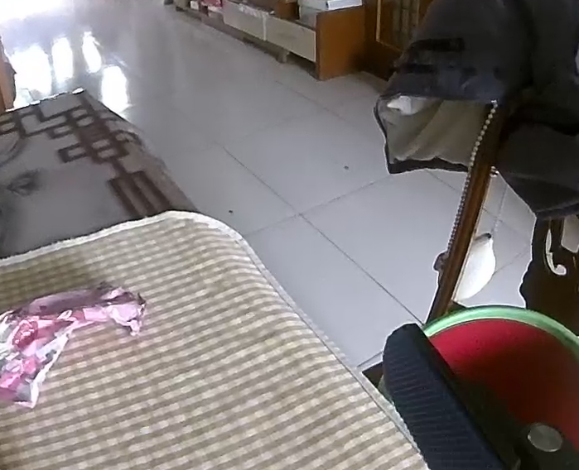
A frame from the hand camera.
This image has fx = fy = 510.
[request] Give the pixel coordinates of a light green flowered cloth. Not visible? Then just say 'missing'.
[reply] missing
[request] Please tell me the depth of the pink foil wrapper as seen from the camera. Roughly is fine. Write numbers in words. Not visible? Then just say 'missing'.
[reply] thirty-four centimetres
